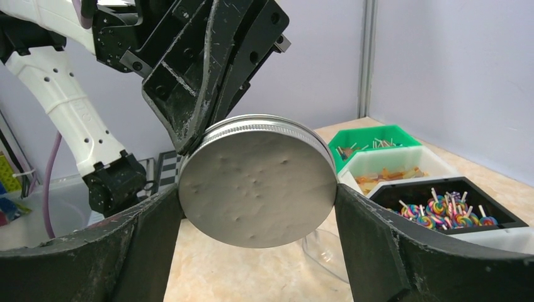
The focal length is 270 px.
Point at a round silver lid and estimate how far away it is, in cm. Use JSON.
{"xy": [258, 182], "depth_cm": 13.1}
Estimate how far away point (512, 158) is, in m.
0.57
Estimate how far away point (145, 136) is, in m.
0.76
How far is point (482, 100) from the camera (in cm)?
60.4
